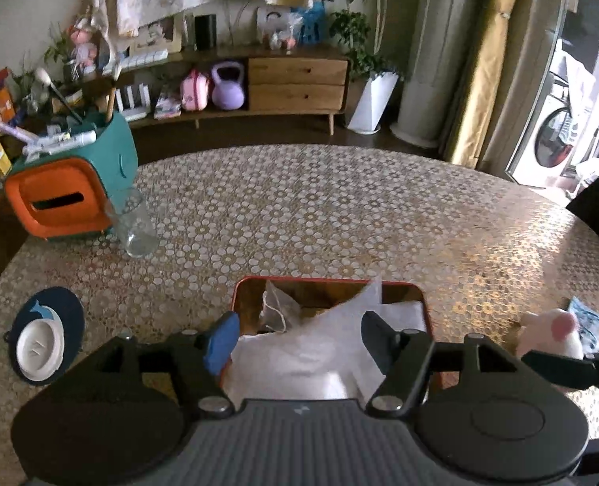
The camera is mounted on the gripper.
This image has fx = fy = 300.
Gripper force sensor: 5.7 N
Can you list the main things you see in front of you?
I see a patterned table with a red-rimmed box holding white material, a clear glass, and a teal and orange holder, with a low wooden cabinet, a potted plant and a washing machine behind.
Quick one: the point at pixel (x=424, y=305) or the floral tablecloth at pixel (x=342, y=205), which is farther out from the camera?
floral tablecloth
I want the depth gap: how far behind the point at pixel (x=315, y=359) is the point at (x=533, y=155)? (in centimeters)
116.1
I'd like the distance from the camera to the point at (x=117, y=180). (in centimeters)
33.6
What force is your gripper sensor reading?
5.7 N
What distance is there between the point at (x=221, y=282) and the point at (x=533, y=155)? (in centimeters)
198.3
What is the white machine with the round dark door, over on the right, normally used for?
It is normally used for washing clothes.
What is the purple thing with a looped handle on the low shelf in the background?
A kettlebell
